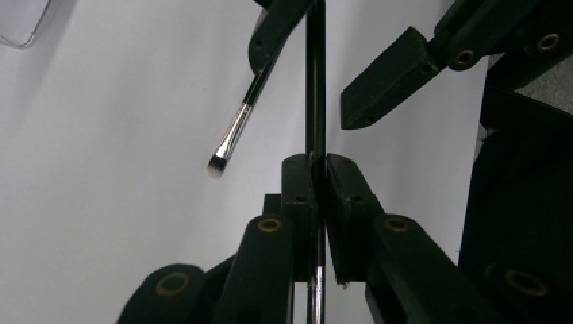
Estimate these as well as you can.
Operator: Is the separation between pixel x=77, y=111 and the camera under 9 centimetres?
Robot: No
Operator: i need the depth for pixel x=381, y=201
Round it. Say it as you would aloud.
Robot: Twenty centimetres
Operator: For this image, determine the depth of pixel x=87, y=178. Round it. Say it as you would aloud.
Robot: Nineteen centimetres
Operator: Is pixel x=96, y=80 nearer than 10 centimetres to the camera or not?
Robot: No
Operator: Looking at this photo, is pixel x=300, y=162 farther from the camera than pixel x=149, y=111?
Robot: No
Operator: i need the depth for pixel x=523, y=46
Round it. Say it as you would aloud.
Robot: Nine centimetres
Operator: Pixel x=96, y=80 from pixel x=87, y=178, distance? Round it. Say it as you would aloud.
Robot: Seven centimetres
